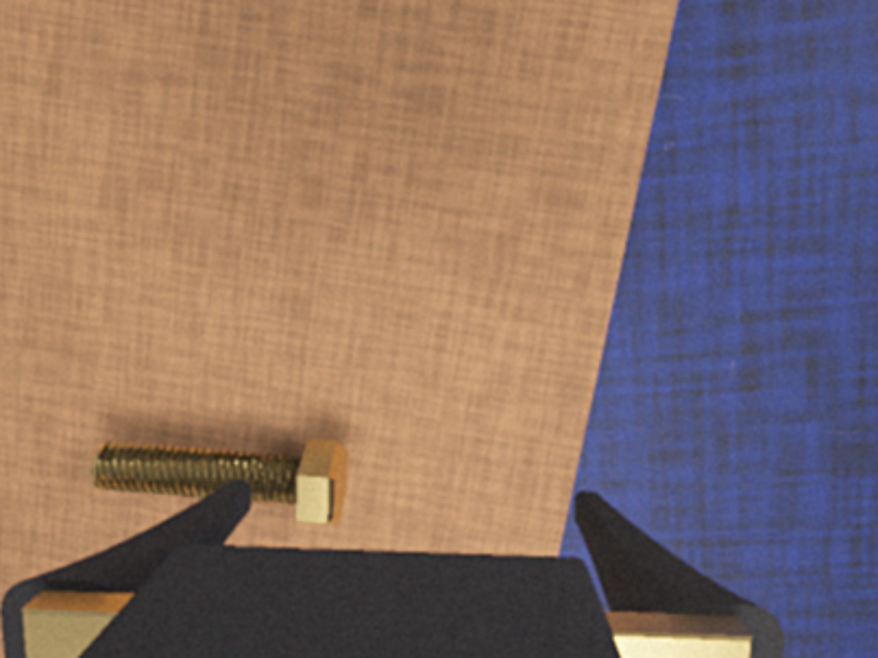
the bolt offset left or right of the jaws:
Left: 8.4 centimeters.
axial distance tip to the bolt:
8.9 centimeters.
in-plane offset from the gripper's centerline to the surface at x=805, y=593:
Right: 15.6 centimeters, down: 8.2 centimeters.
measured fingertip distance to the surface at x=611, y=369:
12.8 centimeters.
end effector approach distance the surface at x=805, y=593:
10.8 centimeters.
